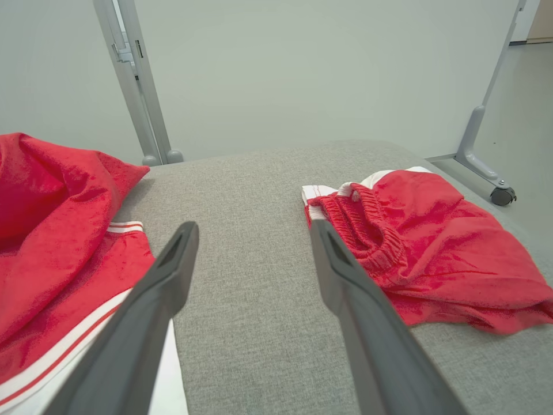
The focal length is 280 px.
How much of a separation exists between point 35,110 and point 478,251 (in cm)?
76.4

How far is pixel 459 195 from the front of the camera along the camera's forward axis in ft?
0.994

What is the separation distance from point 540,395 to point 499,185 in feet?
3.121

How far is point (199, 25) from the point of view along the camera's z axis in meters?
0.544

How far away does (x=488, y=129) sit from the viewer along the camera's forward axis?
4.698 feet

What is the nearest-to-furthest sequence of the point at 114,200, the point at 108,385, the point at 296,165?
1. the point at 108,385
2. the point at 114,200
3. the point at 296,165

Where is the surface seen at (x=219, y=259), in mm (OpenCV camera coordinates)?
(-51, 46, 250)

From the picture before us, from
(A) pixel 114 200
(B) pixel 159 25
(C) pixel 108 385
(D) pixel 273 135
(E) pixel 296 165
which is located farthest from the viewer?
(D) pixel 273 135

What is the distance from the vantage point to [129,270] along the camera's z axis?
0.740 ft

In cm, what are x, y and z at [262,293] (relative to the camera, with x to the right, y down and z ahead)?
(-1.1, 6.8, 22.5)

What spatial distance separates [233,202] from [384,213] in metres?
0.155

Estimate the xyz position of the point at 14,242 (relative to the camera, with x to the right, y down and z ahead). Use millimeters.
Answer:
(-256, 35, 244)

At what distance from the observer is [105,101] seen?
0.570 meters

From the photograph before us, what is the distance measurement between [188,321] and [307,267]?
0.107 meters

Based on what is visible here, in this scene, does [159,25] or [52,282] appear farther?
[159,25]

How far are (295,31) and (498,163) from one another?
1.031m

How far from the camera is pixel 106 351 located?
0.189 ft

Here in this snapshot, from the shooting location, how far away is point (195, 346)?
0.622ft

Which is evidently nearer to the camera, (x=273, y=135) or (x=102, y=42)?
(x=102, y=42)

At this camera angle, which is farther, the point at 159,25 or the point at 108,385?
the point at 159,25

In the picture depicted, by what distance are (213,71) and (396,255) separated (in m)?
0.565

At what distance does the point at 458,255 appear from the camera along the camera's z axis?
0.739ft

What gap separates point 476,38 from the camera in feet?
2.548
